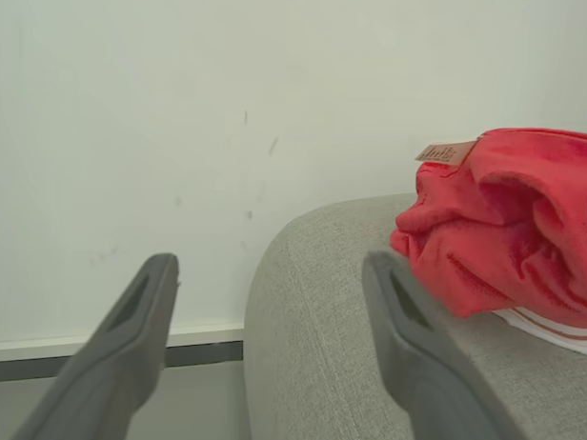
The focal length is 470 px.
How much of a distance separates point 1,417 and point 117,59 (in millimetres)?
491

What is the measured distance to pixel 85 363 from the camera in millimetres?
81

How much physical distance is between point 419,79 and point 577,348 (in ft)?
1.28

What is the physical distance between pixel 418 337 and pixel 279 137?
501 millimetres

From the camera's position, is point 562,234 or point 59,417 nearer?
point 59,417

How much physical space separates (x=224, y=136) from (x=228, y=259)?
0.17 metres

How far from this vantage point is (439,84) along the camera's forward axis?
0.57 meters

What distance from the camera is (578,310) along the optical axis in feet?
0.73

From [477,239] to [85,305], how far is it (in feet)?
1.77

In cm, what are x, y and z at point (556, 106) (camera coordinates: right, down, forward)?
(33.6, -14.5, 60.6)

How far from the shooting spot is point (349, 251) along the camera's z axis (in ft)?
1.22

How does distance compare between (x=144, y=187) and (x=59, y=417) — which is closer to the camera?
(x=59, y=417)

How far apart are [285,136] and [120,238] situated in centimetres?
24.5

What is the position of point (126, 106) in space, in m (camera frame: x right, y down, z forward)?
(-0.185, -0.126, 0.526)

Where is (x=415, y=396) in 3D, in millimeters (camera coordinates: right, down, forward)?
(21, 30, 78)

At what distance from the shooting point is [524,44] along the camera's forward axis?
564 mm

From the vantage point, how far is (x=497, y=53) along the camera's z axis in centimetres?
56.5

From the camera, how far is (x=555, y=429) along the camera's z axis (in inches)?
8.53

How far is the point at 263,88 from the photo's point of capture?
0.54 m

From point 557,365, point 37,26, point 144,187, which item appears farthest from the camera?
point 144,187

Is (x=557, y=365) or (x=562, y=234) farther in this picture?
(x=557, y=365)

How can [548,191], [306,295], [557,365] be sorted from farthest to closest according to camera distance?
[306,295]
[557,365]
[548,191]

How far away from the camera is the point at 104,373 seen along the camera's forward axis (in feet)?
0.26
